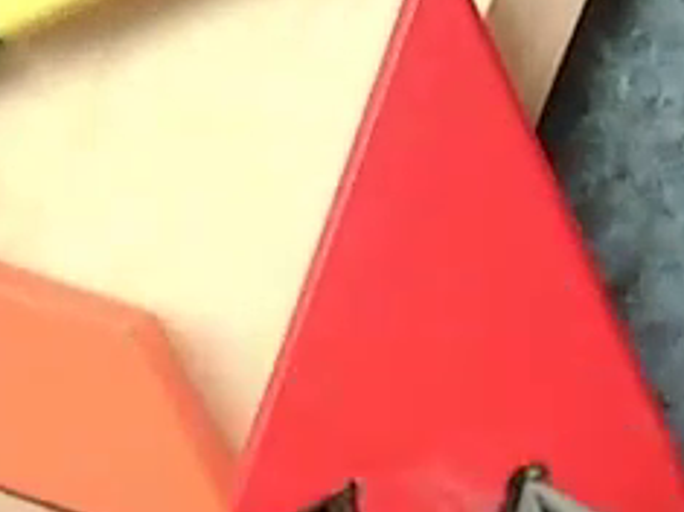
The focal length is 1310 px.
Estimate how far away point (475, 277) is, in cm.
14.0
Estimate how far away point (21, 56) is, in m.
0.154
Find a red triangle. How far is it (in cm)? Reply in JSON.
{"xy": [458, 353], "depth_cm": 14.2}
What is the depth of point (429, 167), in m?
0.137
